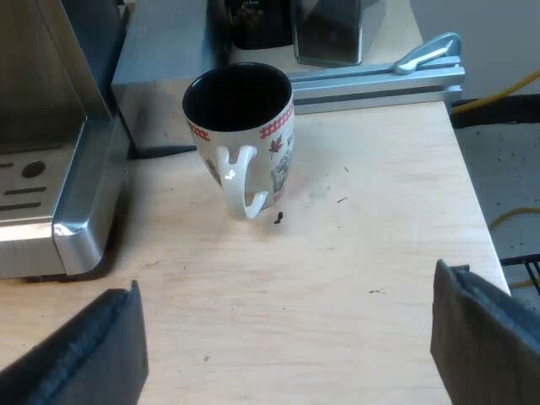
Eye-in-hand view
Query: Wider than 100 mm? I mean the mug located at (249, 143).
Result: No.
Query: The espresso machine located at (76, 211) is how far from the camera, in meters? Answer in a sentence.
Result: The z-distance from the camera to the espresso machine located at (76, 211) is 0.382 m.
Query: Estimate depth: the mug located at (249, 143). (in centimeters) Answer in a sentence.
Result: The mug located at (249, 143) is at a depth of 36.2 cm.
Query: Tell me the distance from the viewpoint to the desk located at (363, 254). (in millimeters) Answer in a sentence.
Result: The distance from the camera to the desk located at (363, 254) is 403 mm.
